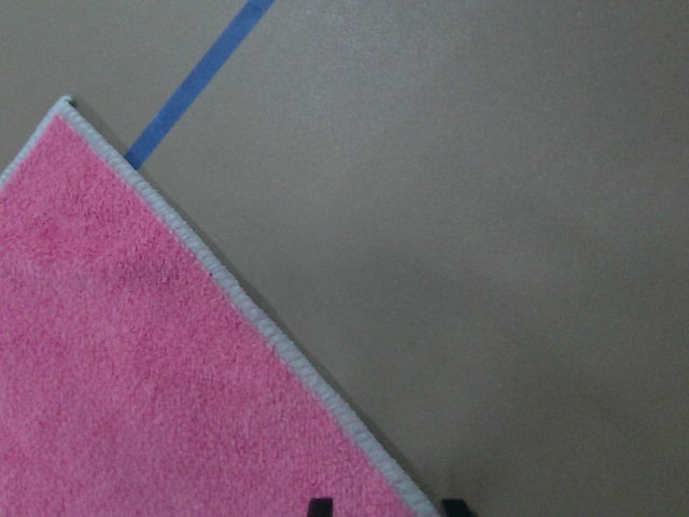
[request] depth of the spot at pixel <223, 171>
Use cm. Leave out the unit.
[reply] 19.5
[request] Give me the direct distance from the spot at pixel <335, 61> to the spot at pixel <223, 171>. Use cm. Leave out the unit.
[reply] 6.0
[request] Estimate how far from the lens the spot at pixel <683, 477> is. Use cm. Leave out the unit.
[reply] 13.8
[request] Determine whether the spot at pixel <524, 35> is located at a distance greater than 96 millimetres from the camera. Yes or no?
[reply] yes
